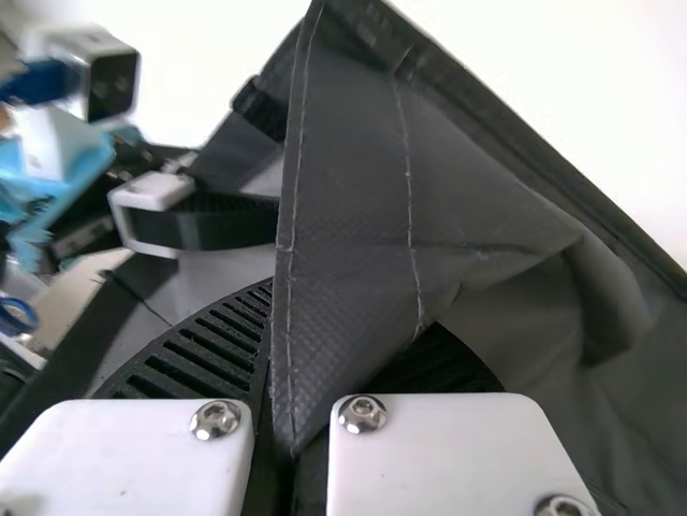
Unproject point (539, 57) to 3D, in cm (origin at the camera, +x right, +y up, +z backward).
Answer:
(23.4, 24.0, -50.2)

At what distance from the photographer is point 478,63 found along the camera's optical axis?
0.568m

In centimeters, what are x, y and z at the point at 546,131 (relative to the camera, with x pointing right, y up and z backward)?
(27.3, 17.0, -56.5)

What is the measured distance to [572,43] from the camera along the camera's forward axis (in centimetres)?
46.5

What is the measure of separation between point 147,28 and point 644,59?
100.0 centimetres

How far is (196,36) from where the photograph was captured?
89.2 centimetres

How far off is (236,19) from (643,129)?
2.357 ft

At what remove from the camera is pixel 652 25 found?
40.1 cm

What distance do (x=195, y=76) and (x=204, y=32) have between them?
4.13 inches

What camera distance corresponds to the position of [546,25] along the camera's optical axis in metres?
0.471

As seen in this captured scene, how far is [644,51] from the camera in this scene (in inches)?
16.42

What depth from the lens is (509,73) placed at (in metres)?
0.547

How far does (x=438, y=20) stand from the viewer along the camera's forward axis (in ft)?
1.861

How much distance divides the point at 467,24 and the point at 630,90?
0.701 feet

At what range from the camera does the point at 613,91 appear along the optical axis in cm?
46.7

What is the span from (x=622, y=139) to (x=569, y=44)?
128mm

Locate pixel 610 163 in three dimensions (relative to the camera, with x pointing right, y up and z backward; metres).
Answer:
(0.337, 0.119, -0.530)
